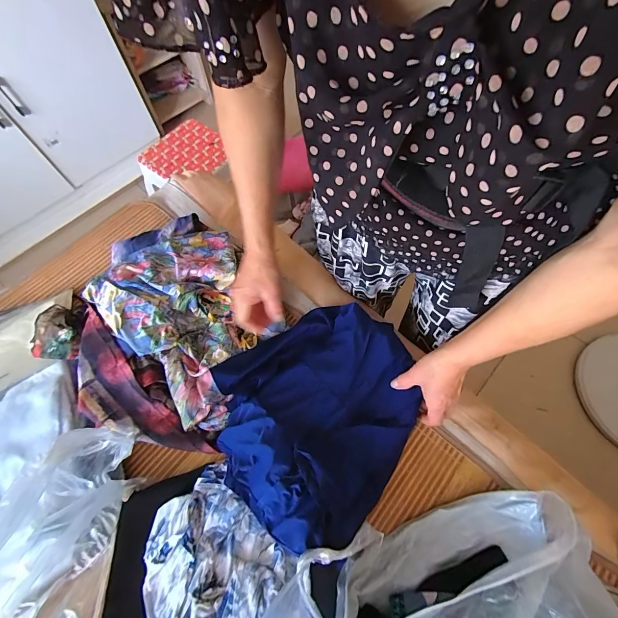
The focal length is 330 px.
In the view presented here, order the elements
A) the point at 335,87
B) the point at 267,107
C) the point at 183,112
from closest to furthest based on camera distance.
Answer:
the point at 335,87
the point at 267,107
the point at 183,112

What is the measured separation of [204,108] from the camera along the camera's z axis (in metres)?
1.49

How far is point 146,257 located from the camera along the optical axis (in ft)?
1.73

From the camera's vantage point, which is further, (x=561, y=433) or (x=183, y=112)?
(x=183, y=112)

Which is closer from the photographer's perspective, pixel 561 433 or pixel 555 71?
pixel 555 71

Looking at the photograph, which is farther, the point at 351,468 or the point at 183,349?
the point at 183,349

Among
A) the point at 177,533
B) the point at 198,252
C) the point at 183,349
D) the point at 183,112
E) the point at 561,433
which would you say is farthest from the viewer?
the point at 183,112

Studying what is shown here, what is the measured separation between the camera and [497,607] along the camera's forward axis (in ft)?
0.79

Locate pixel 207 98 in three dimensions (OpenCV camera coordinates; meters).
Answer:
(-0.468, -0.979, 1.505)

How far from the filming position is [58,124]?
111.3 cm

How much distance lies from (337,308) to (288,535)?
315 mm

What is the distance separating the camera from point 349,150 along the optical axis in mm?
212

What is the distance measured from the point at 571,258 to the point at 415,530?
1.218ft

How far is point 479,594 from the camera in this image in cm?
24.9

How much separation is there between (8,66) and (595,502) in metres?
1.68

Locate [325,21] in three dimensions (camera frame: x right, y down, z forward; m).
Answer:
(0.008, -0.137, 0.154)

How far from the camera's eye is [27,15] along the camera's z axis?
1.02 meters

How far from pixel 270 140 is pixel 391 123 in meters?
0.24

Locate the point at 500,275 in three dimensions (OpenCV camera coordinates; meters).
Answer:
(0.194, -0.034, 0.329)

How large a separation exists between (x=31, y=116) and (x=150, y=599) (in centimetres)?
133.3

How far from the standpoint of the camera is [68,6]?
115.0 centimetres

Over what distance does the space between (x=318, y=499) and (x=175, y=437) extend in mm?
214

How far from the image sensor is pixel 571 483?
1.509ft
